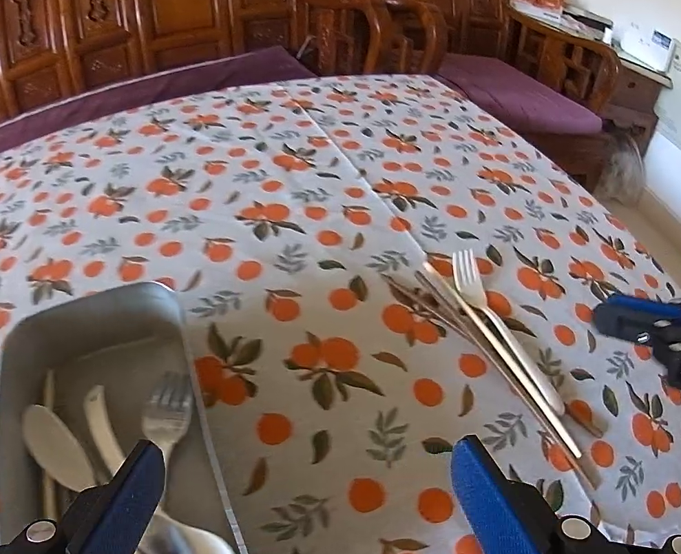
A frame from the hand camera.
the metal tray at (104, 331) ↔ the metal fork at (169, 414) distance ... 81mm
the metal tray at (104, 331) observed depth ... 250mm
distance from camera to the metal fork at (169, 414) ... 218mm
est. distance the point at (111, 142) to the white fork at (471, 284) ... 477mm
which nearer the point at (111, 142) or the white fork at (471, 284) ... the white fork at (471, 284)
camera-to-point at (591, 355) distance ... 296mm
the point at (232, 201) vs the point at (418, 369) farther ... the point at (232, 201)
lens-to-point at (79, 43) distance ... 910mm
